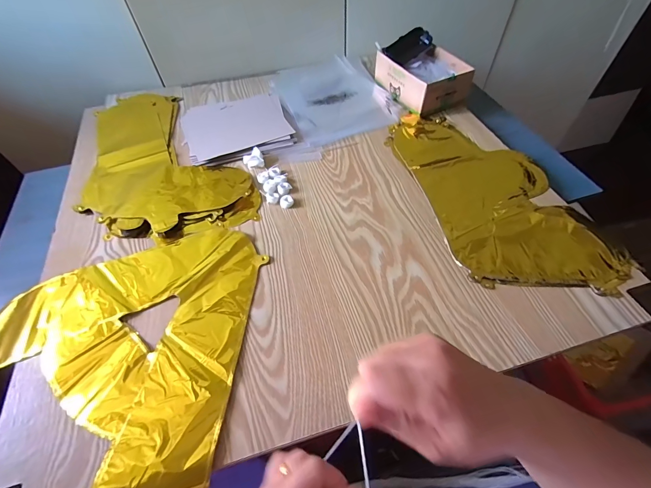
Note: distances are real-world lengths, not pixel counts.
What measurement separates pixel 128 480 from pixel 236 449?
0.333ft

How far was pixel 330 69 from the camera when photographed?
2.585 feet

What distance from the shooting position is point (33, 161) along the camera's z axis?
3.016 ft

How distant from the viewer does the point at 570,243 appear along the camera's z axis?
0.455 metres

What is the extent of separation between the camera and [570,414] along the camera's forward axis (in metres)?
0.254

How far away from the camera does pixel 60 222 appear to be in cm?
53.4

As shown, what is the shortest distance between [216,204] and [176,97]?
1.309 feet

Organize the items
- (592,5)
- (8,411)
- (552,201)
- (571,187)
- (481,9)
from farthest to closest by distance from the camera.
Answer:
(592,5) > (481,9) > (571,187) > (552,201) > (8,411)

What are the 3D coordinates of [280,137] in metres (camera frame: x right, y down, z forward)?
(-0.090, -0.213, 0.638)

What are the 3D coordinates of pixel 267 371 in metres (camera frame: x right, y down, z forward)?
(-0.068, 0.150, 0.375)

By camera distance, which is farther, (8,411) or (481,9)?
(481,9)

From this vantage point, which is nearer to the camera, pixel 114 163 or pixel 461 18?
pixel 114 163

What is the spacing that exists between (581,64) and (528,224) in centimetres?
135.3

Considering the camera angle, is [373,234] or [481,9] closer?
[373,234]

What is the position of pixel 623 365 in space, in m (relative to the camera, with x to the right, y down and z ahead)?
(0.653, 0.265, 0.700)

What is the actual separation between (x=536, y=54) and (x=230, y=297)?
181.3 centimetres

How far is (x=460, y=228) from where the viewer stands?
19.08 inches

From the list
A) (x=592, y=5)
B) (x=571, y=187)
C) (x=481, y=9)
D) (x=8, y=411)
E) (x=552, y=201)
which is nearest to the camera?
(x=8, y=411)

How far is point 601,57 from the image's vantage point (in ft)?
4.152

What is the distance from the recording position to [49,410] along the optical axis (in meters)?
0.363

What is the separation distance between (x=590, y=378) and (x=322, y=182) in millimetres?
749

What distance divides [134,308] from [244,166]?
12.17 inches

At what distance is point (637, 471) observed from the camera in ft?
0.788
